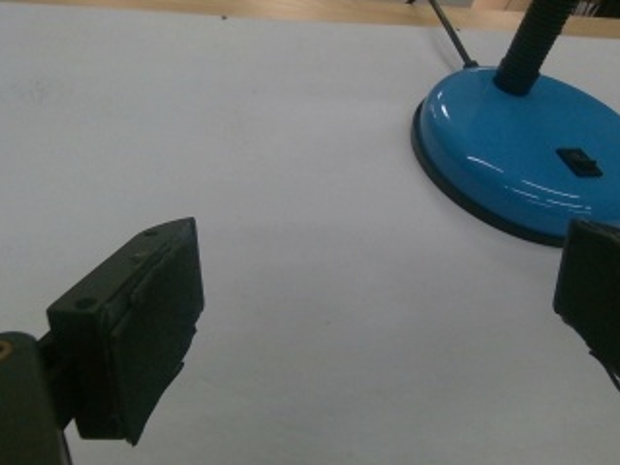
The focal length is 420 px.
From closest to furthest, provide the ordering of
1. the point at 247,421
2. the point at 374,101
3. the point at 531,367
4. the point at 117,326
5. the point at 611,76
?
the point at 117,326, the point at 247,421, the point at 531,367, the point at 374,101, the point at 611,76

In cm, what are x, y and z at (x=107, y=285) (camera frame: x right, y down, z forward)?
(-3.3, 0.9, 7.0)

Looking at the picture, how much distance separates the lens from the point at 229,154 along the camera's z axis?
225mm

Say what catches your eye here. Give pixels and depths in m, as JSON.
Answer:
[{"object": "small black switch", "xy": [580, 159], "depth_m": 0.209}]

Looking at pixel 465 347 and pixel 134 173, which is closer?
pixel 465 347

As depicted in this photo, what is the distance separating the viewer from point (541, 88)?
0.855ft

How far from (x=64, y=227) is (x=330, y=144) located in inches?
5.39

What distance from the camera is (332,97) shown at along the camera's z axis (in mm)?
271

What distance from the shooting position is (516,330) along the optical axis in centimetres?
17.4

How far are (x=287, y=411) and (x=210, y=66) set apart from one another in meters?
0.22

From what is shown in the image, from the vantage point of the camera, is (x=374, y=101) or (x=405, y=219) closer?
(x=405, y=219)

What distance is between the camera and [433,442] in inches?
5.57

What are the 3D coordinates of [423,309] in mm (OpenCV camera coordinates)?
(48, 33, 176)

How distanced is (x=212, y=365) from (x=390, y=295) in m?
0.08

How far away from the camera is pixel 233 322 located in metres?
0.16

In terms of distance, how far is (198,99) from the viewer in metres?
0.25

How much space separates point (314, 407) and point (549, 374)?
0.10 metres

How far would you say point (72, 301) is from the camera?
0.07 meters
